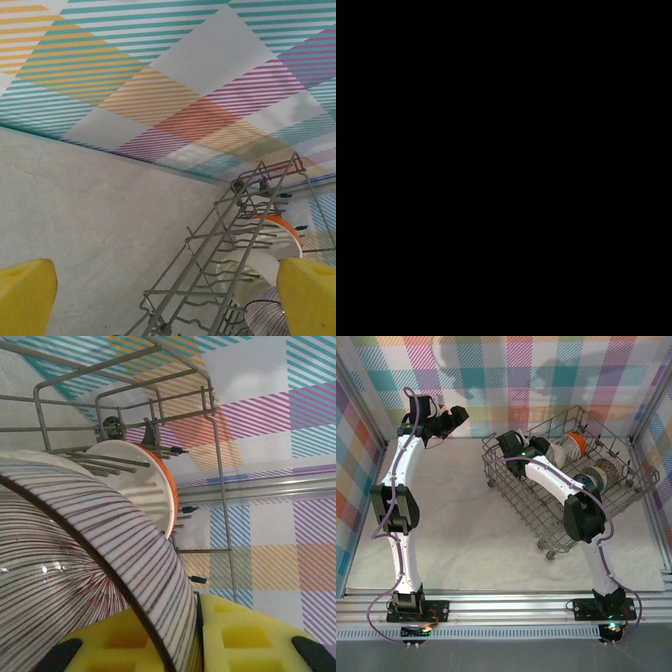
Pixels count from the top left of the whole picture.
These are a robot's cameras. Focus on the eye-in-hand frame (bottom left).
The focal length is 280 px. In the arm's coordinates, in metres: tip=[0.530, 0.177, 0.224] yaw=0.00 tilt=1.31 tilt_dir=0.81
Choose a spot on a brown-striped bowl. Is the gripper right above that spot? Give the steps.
Brown-striped bowl: pixel (65, 568)
Spot straight below the gripper: (29, 605)
Error right in the picture ~ 0.010 m
Error up in the picture ~ 0.016 m
Picture right, in the arm's axes = (cos(yaw), sin(yaw)) = (cos(0.00), sin(0.00)) = (1.000, 0.000)
Picture up, in the arm's axes = (-sin(yaw), cos(yaw)) = (0.000, 1.000)
Move = error right * picture right + error up * picture up = 0.010 * (1.000, 0.000) + 0.016 * (0.000, 1.000) = (0.010, 0.016) m
Target = tip + move = (0.530, 0.177) + (0.010, 0.016) = (0.540, 0.193) m
Distance to move = sqrt(0.010**2 + 0.016**2) = 0.019 m
Lined up (within 0.02 m)? 0.019 < 0.02, so yes
